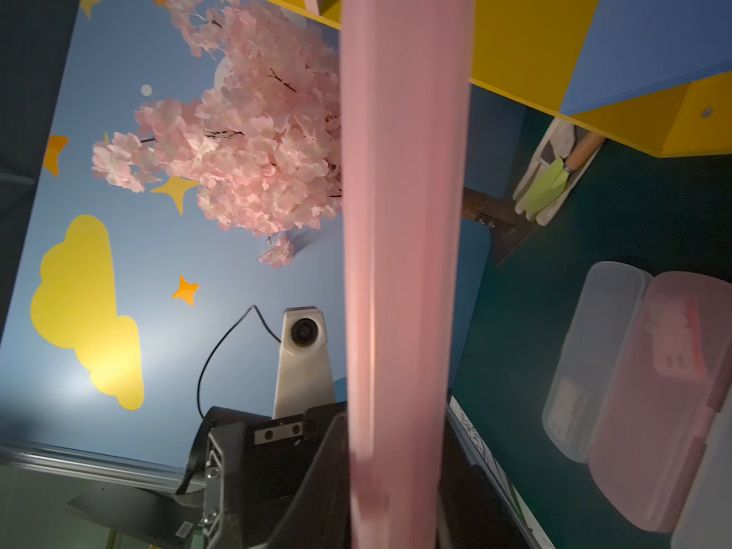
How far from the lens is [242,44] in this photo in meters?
0.453

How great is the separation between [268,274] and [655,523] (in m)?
0.673

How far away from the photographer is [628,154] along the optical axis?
376 millimetres

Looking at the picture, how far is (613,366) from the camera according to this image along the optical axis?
32.2cm

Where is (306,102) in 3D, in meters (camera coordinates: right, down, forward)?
(-0.083, -0.228, 0.427)

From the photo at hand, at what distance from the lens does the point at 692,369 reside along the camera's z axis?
0.837 ft

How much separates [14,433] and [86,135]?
2.003ft

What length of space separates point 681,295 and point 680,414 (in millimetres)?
97

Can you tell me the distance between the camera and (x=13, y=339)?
2.245 feet

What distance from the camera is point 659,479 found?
26.4 centimetres

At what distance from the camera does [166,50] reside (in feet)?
2.100

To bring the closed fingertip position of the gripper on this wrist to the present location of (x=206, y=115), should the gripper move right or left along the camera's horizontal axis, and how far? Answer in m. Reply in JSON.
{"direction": "left", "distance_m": 0.197}

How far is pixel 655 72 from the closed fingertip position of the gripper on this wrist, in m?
0.298

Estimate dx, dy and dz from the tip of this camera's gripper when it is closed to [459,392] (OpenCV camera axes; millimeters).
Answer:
(198, 187, 565)

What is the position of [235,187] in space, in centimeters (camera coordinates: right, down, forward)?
(-19.4, -12.4, 46.3)

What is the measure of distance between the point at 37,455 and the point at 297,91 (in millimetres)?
874

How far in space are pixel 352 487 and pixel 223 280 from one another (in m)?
0.707

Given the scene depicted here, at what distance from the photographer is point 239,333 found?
0.717 meters

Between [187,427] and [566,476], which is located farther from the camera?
[187,427]

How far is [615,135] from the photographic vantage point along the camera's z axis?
314 millimetres

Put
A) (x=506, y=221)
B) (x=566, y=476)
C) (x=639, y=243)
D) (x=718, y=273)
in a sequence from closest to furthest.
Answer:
1. (x=718, y=273)
2. (x=639, y=243)
3. (x=566, y=476)
4. (x=506, y=221)

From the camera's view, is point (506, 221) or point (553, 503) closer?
point (553, 503)

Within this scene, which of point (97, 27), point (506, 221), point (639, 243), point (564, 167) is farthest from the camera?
point (97, 27)

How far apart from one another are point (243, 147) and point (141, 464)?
72.6 centimetres

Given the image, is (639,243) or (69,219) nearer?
(639,243)

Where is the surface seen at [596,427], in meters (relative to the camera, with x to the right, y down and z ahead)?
(0.247, 0.151, 0.327)

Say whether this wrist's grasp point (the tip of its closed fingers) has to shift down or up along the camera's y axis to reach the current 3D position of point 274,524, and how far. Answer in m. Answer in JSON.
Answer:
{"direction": "down", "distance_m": 0.088}
